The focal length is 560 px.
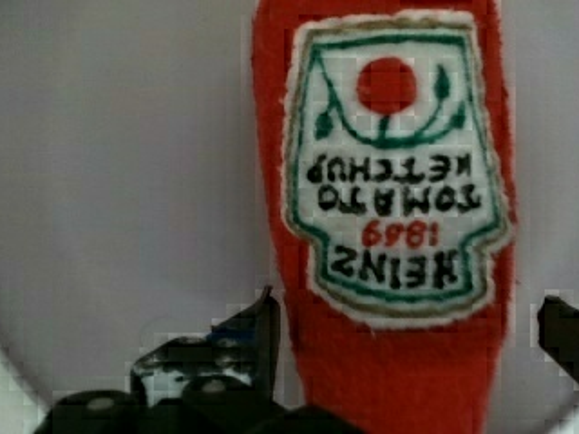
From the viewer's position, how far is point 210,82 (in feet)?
0.603

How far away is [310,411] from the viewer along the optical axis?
8.7 centimetres

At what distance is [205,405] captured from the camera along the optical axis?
0.320 ft

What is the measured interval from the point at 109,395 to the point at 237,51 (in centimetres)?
12.1

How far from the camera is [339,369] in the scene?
5.78 inches

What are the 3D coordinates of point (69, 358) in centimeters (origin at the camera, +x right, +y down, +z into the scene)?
(-7.4, 4.8, 19.0)

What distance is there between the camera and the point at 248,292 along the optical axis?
18.8 centimetres

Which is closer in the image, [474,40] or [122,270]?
[474,40]

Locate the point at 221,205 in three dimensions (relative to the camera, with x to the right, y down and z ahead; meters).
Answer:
(-0.023, -0.004, 0.186)

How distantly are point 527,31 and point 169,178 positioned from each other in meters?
0.127

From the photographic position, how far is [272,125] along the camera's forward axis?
0.470ft

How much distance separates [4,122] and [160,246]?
65mm

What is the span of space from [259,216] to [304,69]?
6.1 centimetres

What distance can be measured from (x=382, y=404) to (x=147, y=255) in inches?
3.56

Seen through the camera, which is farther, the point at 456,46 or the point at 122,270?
the point at 122,270

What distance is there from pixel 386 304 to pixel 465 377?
29 mm

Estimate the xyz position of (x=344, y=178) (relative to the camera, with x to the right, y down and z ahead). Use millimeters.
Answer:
(14, -10, 139)

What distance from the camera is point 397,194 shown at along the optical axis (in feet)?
0.453

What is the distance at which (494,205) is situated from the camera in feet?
0.451

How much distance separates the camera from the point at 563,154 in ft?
0.605
